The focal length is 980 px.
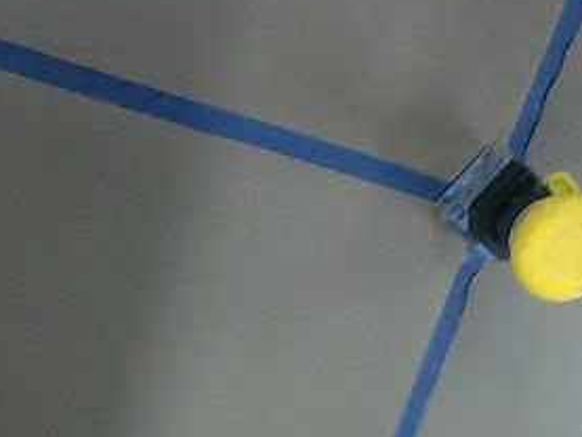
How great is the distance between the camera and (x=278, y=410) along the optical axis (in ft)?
1.327

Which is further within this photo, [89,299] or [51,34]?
[89,299]

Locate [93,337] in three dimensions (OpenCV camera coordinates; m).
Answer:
(-0.076, 0.046, 0.380)

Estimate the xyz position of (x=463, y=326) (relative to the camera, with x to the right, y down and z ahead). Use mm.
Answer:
(73, 46, 410)

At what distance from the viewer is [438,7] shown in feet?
1.212

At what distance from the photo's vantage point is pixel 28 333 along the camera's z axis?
1.229ft

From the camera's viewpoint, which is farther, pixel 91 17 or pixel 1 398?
pixel 1 398

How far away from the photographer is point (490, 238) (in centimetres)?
35.8

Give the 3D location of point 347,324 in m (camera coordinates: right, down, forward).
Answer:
(0.023, 0.043, 0.399)

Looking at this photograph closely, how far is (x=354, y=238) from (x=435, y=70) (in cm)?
7.2

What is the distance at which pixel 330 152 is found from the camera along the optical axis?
37.7cm

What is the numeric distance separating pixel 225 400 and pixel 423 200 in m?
0.114

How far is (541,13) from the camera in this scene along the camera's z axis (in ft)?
1.238

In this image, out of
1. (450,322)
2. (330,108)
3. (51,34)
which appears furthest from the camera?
(450,322)

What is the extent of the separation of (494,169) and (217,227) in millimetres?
113

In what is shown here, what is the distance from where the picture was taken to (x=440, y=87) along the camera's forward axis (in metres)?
0.378

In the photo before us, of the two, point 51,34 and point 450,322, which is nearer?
point 51,34

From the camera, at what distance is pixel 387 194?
38.6 cm

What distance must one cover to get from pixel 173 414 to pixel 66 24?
0.156 metres

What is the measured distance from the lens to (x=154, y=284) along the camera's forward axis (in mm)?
379

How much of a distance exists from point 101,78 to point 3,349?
10.9 centimetres

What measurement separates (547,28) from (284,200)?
120 millimetres

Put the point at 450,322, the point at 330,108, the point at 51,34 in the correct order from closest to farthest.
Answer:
the point at 51,34 → the point at 330,108 → the point at 450,322
